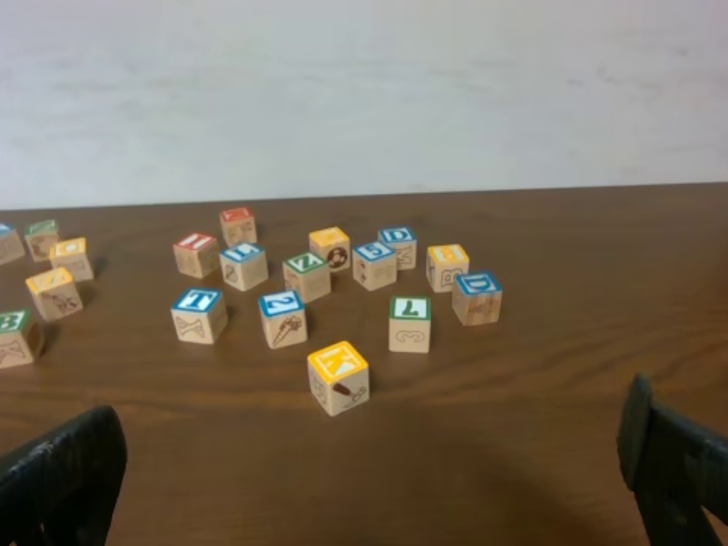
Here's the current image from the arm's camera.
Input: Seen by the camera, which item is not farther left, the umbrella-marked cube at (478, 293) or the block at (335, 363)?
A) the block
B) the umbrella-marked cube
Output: B) the umbrella-marked cube
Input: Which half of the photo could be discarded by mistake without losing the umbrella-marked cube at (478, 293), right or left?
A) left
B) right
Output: A) left
